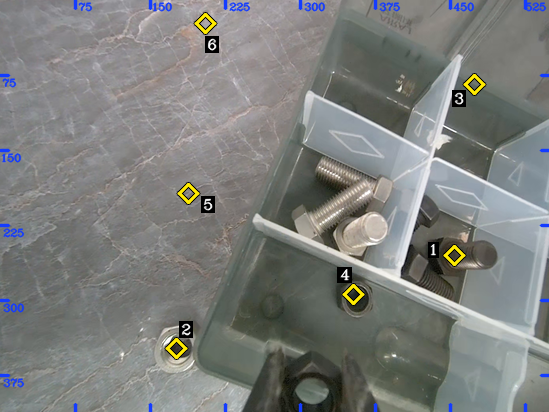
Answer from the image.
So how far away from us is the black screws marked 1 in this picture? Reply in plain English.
I'd estimate 149 millimeters.
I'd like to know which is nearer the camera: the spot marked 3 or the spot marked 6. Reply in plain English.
I'd say the spot marked 3.
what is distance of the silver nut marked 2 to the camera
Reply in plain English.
Estimated at 165 millimeters.
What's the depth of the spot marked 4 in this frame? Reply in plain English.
Around 160 millimeters.
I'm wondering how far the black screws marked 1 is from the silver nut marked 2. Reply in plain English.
They're about 177 millimeters apart.
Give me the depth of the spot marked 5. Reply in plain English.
About 185 millimeters.
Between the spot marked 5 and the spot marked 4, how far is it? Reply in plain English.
Approximately 124 millimeters.
